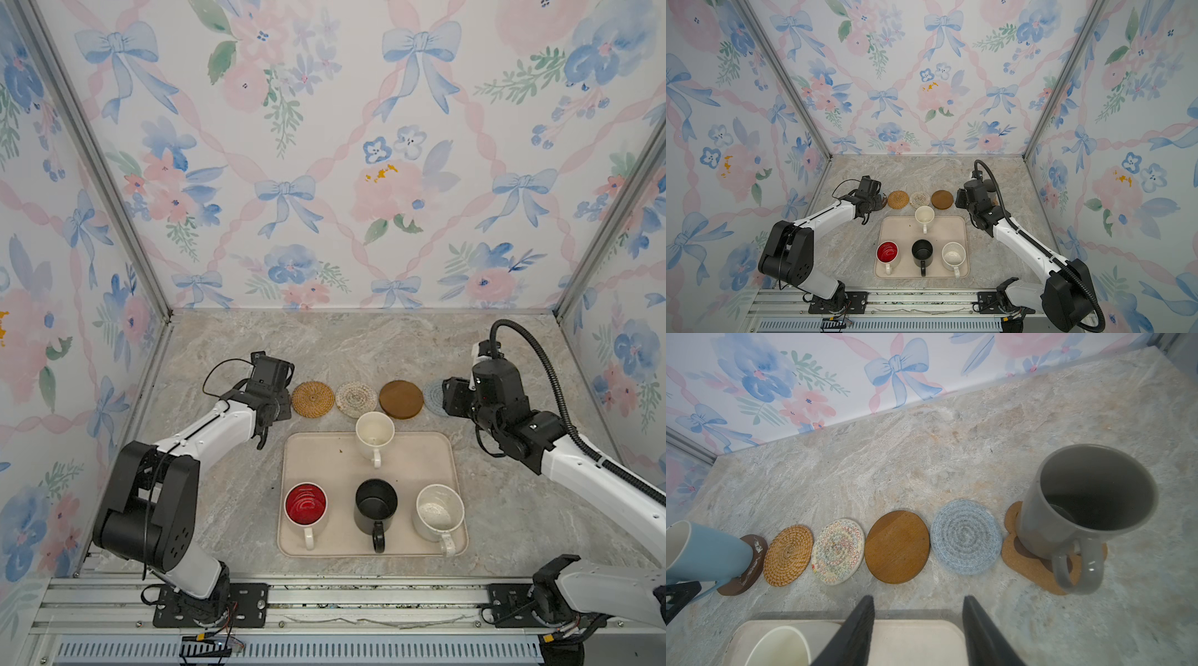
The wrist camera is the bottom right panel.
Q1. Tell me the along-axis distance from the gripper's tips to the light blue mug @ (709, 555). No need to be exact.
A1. 0.17 m more.

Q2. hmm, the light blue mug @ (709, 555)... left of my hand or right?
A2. Hmm, left.

